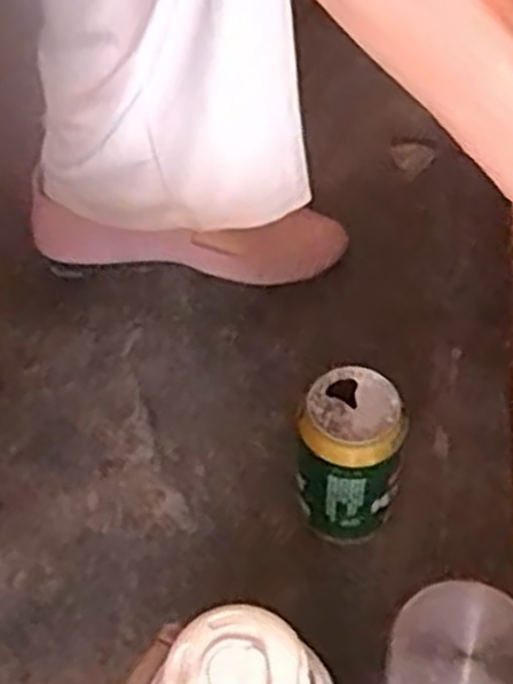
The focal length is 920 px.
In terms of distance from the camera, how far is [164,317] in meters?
0.723

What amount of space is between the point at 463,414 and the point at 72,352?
0.960 ft

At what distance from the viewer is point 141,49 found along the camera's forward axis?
535mm

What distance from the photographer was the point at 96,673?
0.553 metres

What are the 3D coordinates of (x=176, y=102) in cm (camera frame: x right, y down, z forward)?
(-5.0, -14.9, 57.0)

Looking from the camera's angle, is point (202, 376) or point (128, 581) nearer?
point (128, 581)

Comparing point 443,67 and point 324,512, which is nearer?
point 443,67

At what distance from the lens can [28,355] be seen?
704 millimetres

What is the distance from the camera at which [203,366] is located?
0.688 m

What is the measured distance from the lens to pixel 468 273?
0.731 meters

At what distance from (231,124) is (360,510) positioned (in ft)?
0.833

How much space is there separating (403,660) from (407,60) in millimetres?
239

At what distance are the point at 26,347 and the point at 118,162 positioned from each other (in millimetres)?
173

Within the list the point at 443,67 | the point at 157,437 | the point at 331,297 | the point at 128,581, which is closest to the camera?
the point at 443,67

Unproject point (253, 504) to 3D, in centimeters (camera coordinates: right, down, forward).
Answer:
(-0.1, 10.7, 61.9)

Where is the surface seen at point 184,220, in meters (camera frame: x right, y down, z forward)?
(-0.052, -0.088, 0.668)

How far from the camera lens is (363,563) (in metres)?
0.592

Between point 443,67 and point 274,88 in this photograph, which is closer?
point 443,67

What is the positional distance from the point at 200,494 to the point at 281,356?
12.9cm

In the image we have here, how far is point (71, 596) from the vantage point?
581 millimetres

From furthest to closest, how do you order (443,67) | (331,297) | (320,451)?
(331,297), (320,451), (443,67)

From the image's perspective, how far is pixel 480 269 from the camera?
729 mm

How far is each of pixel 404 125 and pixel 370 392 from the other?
0.395 metres
